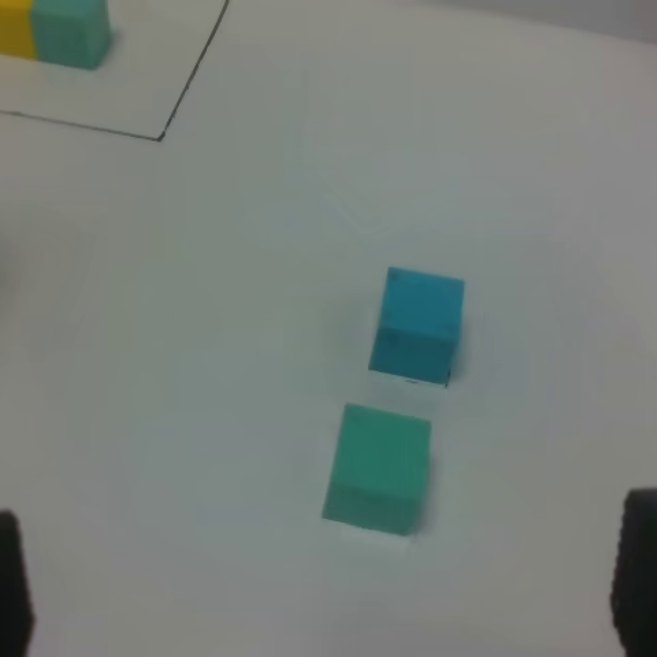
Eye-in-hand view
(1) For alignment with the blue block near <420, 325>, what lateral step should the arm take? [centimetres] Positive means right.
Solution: +7.0
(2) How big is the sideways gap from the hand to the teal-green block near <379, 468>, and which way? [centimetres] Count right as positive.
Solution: +4.3
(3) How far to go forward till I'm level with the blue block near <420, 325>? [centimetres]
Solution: 26.5
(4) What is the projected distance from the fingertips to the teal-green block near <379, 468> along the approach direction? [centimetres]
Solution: 19.9
